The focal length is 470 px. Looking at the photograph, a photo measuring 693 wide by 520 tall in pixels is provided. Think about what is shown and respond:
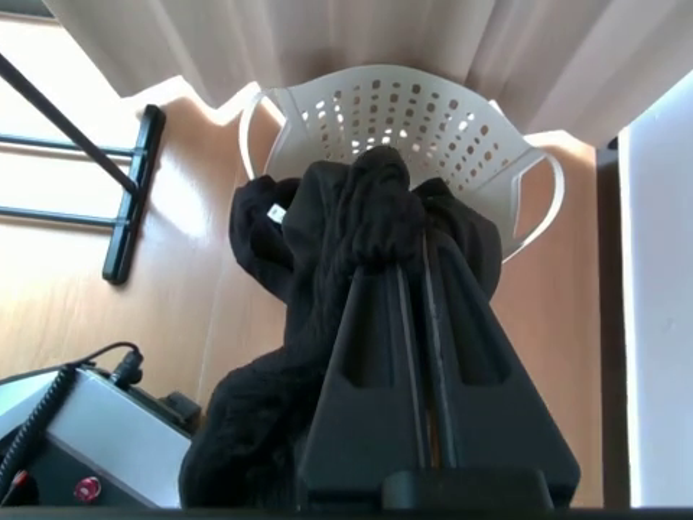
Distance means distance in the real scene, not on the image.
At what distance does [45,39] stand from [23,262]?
55.7 cm

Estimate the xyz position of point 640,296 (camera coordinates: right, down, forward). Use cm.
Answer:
(56.2, 7.0, 85.5)

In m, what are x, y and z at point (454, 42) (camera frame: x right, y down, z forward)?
(0.179, -0.360, 0.757)

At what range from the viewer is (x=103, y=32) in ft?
2.922

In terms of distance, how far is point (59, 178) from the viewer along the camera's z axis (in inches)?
41.04

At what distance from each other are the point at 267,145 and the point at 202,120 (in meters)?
0.164

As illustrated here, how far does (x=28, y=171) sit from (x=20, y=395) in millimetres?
574

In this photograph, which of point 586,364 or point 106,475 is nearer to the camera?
point 106,475

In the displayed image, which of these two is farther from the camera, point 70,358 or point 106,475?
point 70,358

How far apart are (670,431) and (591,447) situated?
0.201 metres

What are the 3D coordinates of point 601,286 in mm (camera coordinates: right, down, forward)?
(561, 58, 990)

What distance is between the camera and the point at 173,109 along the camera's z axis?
1090mm

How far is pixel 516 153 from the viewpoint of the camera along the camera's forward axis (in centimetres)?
74.9

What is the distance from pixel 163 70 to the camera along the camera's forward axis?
3.406 ft

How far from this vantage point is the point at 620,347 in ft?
2.950

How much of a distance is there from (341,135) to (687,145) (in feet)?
2.011

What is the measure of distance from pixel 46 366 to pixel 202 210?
1.414 ft

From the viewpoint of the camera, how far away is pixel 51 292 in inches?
38.39

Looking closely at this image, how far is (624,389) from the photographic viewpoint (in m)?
0.875

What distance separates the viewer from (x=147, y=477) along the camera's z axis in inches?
26.09
